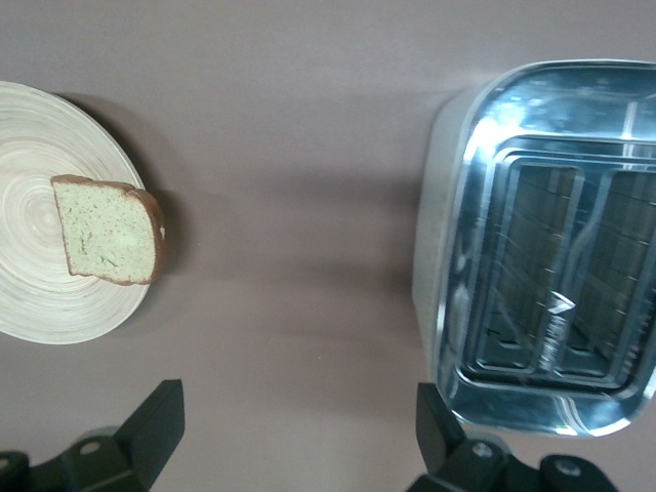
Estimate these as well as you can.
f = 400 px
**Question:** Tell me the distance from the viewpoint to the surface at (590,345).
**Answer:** 29.3cm

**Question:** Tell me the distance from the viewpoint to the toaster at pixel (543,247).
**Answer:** 26.5cm

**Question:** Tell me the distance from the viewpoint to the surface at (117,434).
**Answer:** 11.5cm

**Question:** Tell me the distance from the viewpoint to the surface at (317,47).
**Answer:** 39.4cm

